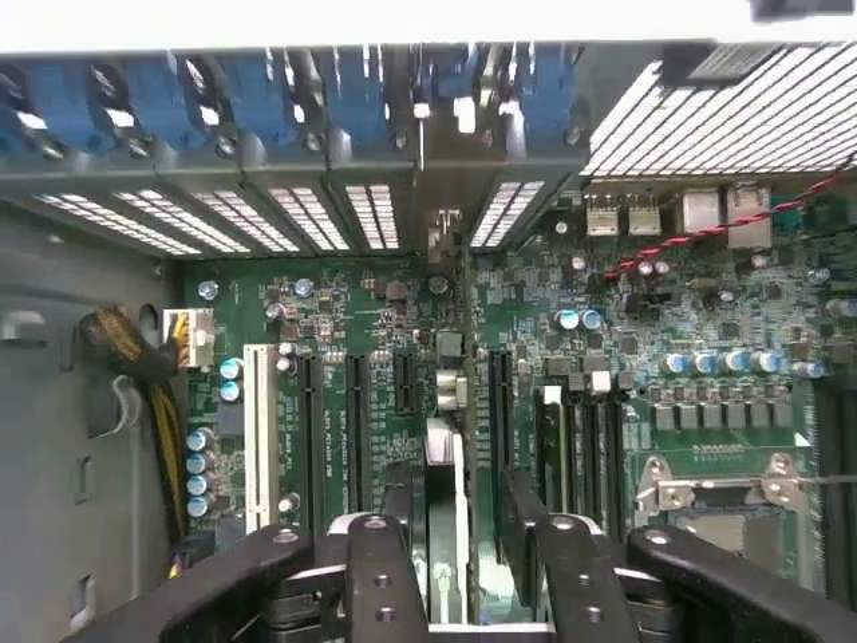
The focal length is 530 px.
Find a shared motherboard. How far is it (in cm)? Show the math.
Position in the image: (662, 381)
Opposite edges: (193, 452), (816, 395)
Apparent size = sqrt((816 - 193)^2 + (452 - 395)^2) = 626 px
Physical size: about 27.2 cm
Depth = focal length * physical size / apparent size = 530 * 27.2 / 626 = 23.0 cm
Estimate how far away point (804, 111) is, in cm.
14.2
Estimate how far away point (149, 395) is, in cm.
20.1
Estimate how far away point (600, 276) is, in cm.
22.7
